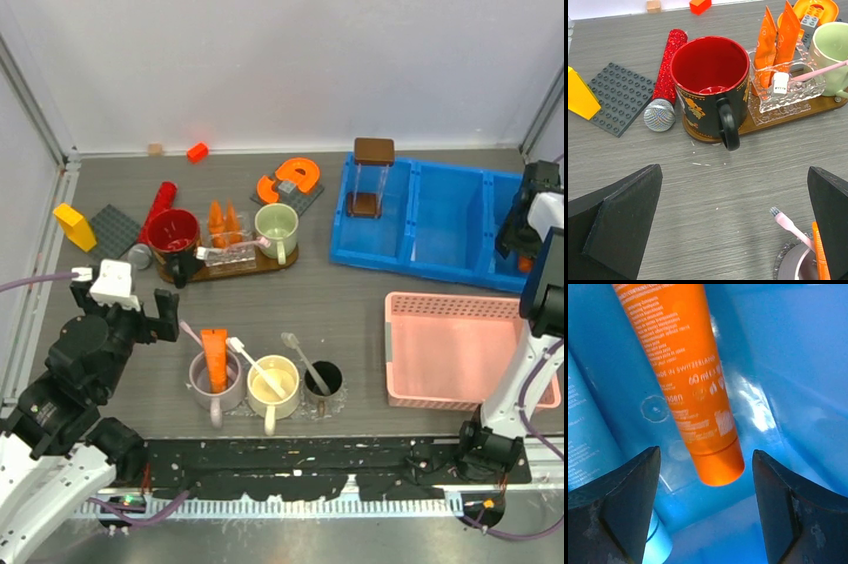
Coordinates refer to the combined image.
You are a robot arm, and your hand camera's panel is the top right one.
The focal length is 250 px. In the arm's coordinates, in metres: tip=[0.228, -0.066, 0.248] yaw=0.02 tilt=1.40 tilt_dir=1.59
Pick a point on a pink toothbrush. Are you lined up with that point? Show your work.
Pink toothbrush: pixel (785, 223)
Going straight down, the gripper lands at: (736, 239)
Offset right in the image ≈ 0.046 m
Offset up in the image ≈ -0.010 m, after correcting for the viewing angle (in raw pixels, the point is above the landing spot)
Image right, in the arm's axes = (cos(yaw), sin(yaw)) = (cos(0.02), sin(0.02)) = (1.000, 0.020)
Image up, in the arm's axes = (-sin(yaw), cos(yaw)) = (-0.020, 1.000)
Move = offset right × image right + offset up × image up = 0.046 × (1.000, 0.020) + (-0.010) × (-0.020, 1.000) = (0.046, -0.009) m
Target = tip + move = (0.228, -0.066) + (0.046, -0.009) = (0.274, -0.075) m
Distance to move = √(0.046² + (-0.009)²) = 0.047 m
Lined up (within 0.02 m)? 0.047 ≥ 0.02, so no
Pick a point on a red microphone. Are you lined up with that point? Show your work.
Red microphone: pixel (662, 76)
Going straight down, the gripper lands at: (736, 239)
Offset right in the image ≈ -0.133 m
Offset up in the image ≈ 0.268 m
Image right, in the arm's axes = (cos(yaw), sin(yaw)) = (cos(0.02), sin(0.02)) = (1.000, 0.020)
Image up, in the arm's axes = (-sin(yaw), cos(yaw)) = (-0.020, 1.000)
Move = offset right × image right + offset up × image up = -0.133 × (1.000, 0.020) + 0.268 × (-0.020, 1.000) = (-0.138, 0.265) m
Target = tip + move = (0.228, -0.066) + (-0.138, 0.265) = (0.090, 0.199) m
Distance to move = √((-0.138)² + 0.265²) = 0.299 m
Lined up (within 0.02 m)? 0.299 ≥ 0.02, so no
